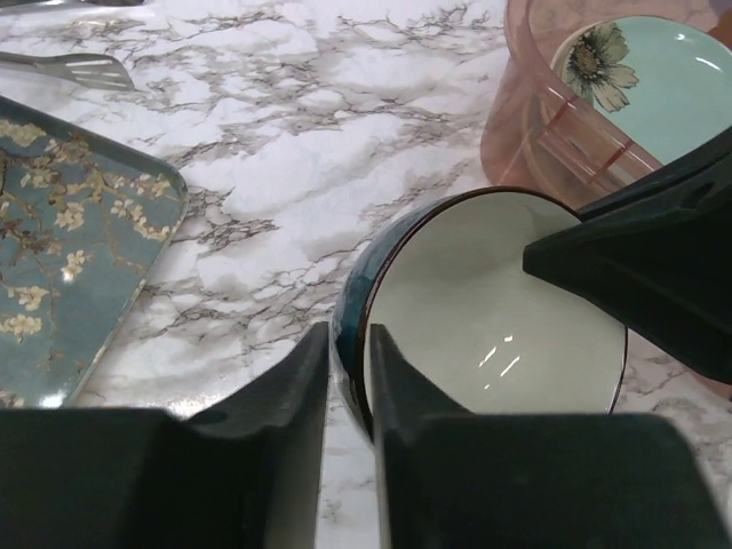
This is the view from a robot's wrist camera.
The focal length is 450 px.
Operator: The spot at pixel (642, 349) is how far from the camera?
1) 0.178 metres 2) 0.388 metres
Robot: 2) 0.388 metres
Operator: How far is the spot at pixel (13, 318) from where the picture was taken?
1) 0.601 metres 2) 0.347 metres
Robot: 2) 0.347 metres
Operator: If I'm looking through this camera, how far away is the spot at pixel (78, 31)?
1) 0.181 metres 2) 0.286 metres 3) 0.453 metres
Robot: 3) 0.453 metres
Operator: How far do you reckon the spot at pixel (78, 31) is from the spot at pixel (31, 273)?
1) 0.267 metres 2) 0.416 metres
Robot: 1) 0.267 metres
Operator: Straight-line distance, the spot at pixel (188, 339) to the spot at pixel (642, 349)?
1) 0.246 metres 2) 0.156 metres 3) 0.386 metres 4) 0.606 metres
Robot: 3) 0.386 metres
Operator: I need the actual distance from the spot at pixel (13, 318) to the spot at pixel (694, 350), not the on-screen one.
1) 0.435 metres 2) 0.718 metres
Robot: 1) 0.435 metres
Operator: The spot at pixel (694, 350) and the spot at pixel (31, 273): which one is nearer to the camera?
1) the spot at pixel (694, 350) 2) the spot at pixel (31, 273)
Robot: 1) the spot at pixel (694, 350)
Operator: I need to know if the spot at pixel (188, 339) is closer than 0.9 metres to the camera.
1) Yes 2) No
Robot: 1) Yes
